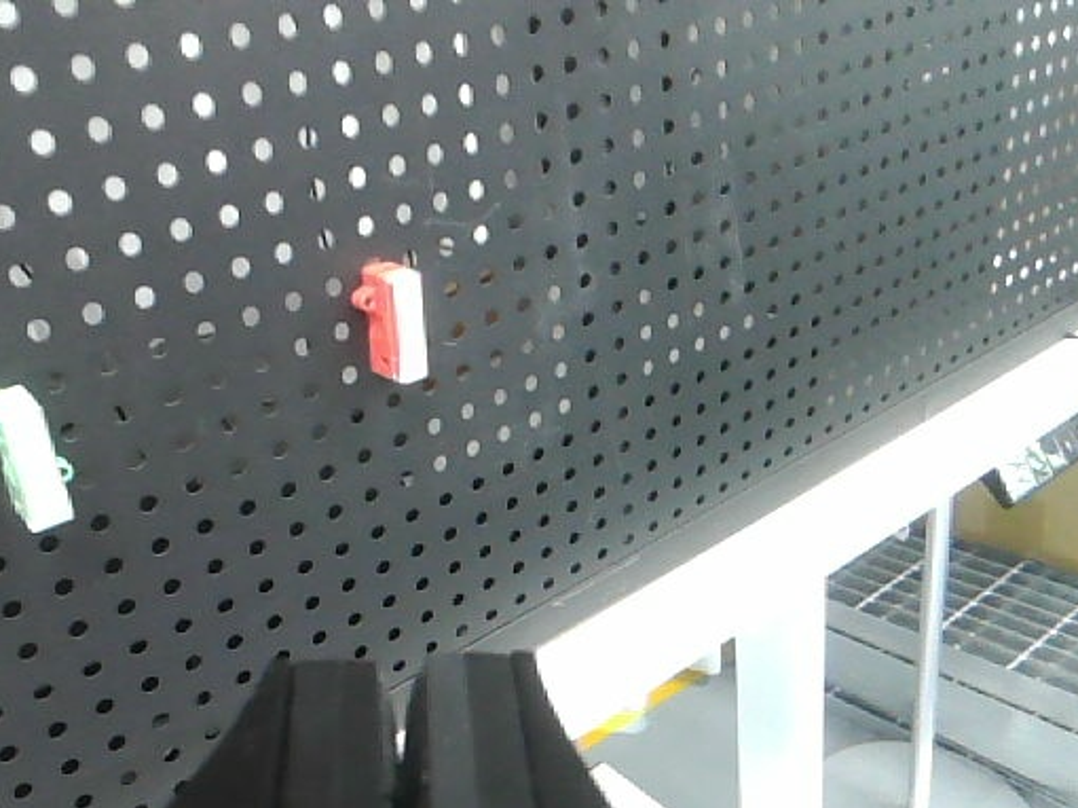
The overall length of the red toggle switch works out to 4.0 cm.
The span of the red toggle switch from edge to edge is 2.0 cm.
